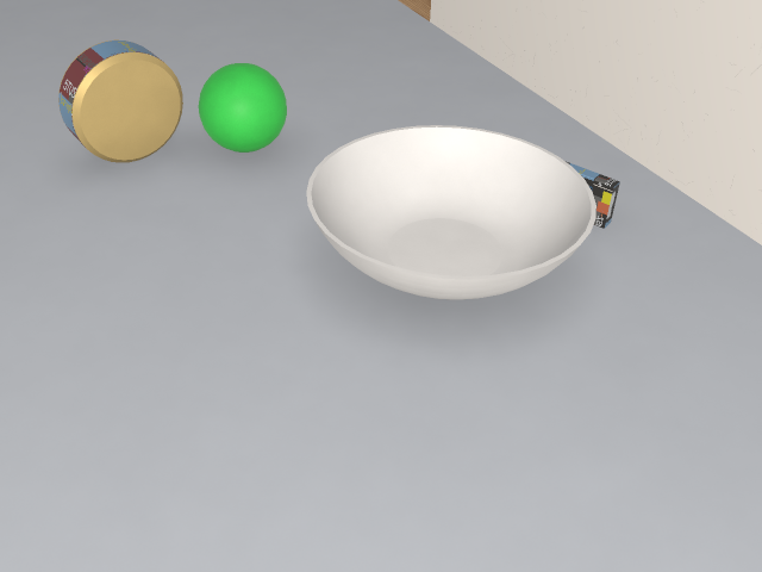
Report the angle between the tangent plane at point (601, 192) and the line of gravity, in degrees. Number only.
0
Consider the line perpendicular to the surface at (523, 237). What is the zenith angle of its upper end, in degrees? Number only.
32
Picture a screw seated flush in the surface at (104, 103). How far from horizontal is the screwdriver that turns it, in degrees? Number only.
0
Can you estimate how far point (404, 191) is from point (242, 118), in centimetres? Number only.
13.1
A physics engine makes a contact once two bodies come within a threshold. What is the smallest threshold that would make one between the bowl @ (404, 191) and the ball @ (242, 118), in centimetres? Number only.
8.1
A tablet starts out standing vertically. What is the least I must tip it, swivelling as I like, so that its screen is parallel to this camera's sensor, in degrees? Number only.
38
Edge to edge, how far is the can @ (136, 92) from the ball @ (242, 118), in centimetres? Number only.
1.2
